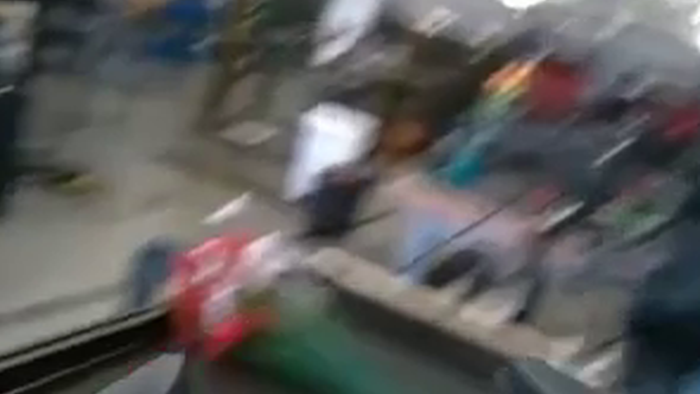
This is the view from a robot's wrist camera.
- What's the camera depth reading for the point at 8,267? Write numbers in words.
- nine feet
- Is it the case that the point at 302,366 lies farther from the camera than the point at 153,193?
- no
- The point at 565,380 or the point at 131,96, which one's closer?
- the point at 565,380
- How far away from the viewer does the point at 473,24 sit? Write numbers in words.
- sixteen feet
- depth of the point at 5,136
Write numbers in words.
- eleven feet
